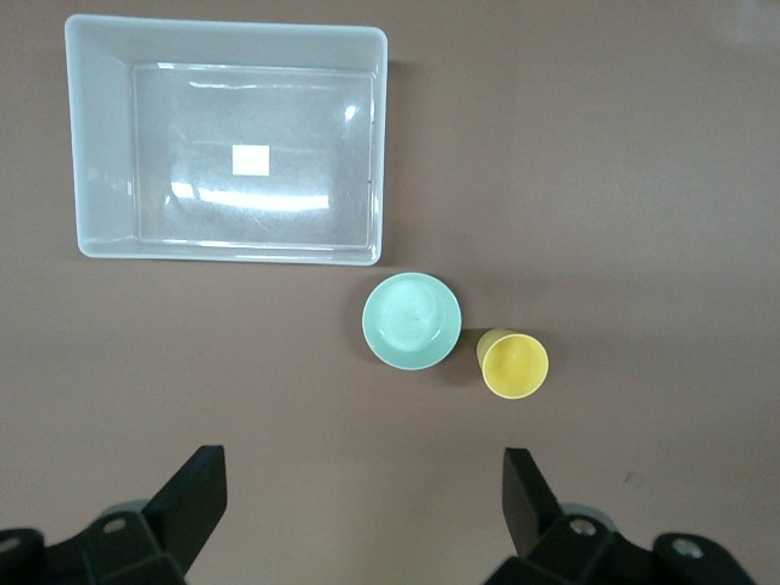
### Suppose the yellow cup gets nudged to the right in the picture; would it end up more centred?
no

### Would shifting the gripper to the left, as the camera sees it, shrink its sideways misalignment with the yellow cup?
no

